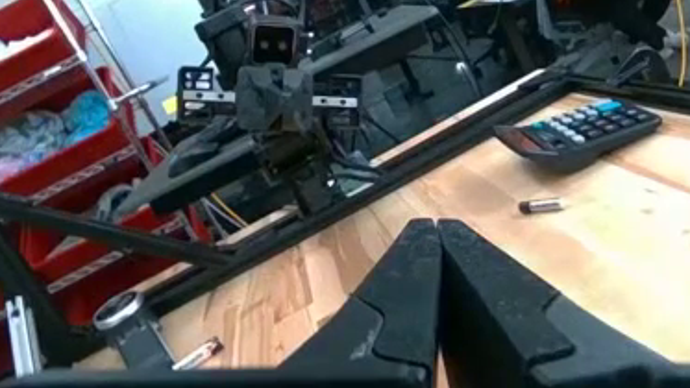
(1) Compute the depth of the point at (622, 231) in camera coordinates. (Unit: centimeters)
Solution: About 44.9 centimeters from the camera.
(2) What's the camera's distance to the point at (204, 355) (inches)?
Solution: 24.1 inches from the camera.
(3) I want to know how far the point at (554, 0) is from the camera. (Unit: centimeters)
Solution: It's about 305.7 centimeters away.
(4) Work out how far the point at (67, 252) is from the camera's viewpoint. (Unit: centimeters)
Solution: I'd estimate 191.9 centimeters.
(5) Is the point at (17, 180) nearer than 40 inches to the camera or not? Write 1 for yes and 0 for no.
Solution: 0
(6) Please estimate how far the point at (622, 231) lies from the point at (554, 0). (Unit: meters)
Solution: roughly 2.956 meters
